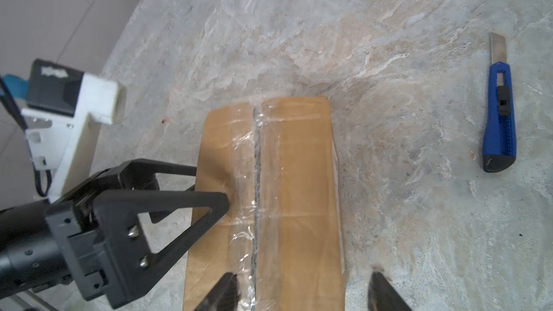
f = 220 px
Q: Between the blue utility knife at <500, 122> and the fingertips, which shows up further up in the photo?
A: the blue utility knife at <500, 122>
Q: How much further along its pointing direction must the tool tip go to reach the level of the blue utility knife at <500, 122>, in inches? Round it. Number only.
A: 9
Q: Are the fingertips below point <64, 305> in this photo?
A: no
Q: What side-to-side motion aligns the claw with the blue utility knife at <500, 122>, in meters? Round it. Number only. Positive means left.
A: -0.28
